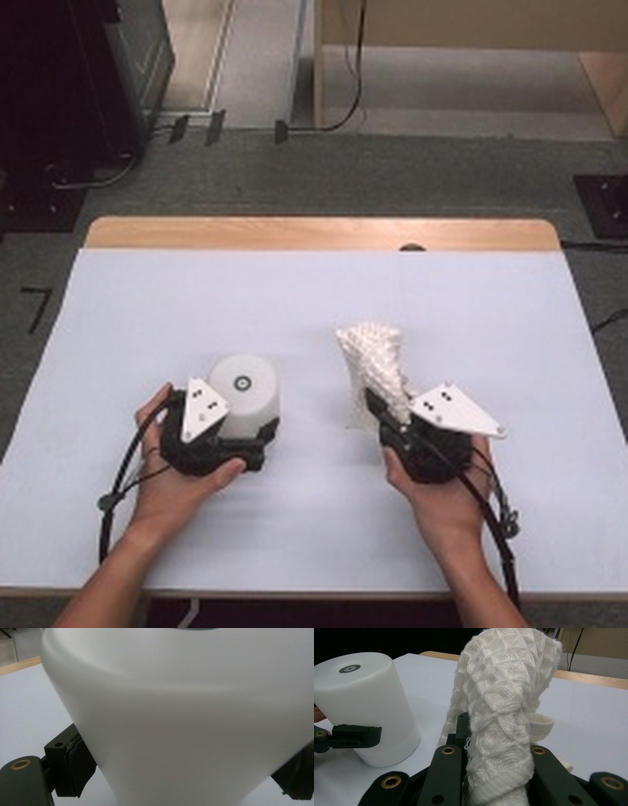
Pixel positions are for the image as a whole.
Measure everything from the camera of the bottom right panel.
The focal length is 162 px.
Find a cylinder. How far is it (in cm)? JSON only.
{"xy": [362, 702], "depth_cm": 15.2}
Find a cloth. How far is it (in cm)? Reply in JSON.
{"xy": [503, 702], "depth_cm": 6.4}
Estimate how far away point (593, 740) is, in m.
0.220
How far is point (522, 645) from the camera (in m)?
0.078
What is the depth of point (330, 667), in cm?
16.7
